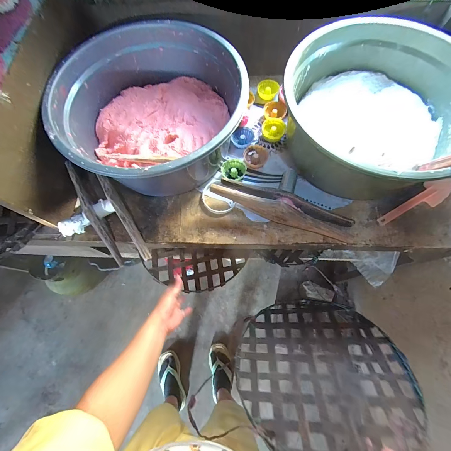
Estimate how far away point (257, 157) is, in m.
0.579
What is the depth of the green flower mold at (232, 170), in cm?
58.4
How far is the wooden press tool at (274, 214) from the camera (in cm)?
51.1
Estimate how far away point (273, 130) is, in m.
0.595
